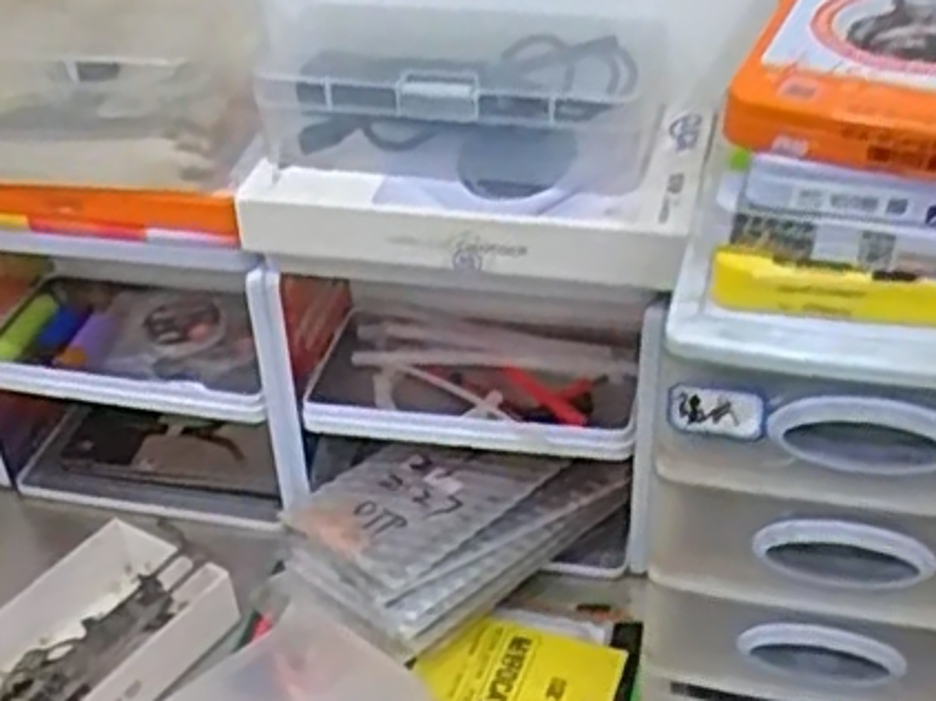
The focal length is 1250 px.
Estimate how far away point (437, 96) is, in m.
0.567
